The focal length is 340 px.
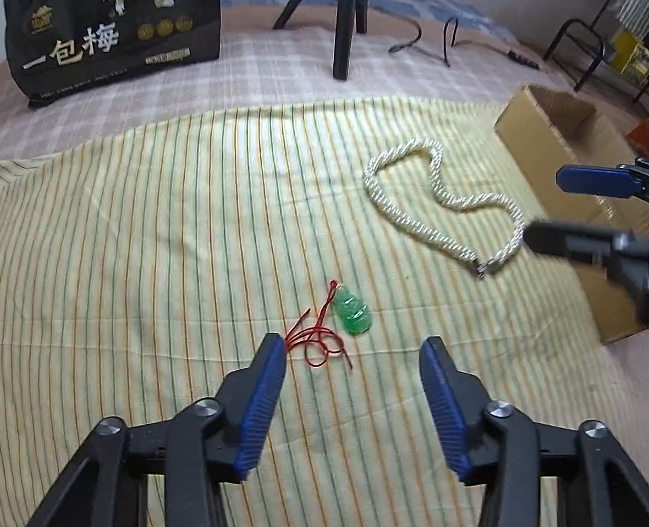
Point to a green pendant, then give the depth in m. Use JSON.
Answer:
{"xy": [352, 315], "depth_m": 0.192}

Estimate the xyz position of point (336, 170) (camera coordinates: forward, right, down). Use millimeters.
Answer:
(242, 9, -69)

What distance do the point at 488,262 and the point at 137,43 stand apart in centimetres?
37.3

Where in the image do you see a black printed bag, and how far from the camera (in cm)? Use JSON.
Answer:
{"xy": [111, 15], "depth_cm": 20.9}

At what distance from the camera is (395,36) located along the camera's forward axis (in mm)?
387

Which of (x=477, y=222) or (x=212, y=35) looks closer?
(x=477, y=222)

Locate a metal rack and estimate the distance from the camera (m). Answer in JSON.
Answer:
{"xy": [581, 24], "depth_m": 1.085}

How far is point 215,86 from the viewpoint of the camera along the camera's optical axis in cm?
27.3

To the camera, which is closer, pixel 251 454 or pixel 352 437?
pixel 251 454

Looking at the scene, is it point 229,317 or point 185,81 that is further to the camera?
point 185,81

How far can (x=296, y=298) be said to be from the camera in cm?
19.4

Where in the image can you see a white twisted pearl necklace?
[435,196]

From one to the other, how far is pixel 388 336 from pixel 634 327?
0.206 m

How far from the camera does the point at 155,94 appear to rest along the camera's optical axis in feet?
0.852

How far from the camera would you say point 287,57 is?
316 millimetres

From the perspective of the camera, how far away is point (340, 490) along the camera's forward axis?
0.149 metres

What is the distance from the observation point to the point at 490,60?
1.370 feet

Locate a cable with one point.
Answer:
(447, 40)

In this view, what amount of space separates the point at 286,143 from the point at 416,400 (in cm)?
20.2

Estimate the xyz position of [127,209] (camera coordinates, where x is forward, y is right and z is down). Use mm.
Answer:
(199, -133, -35)

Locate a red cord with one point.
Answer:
(318, 343)

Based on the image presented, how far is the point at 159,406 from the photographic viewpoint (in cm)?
15.2

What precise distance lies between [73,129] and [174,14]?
14.5cm
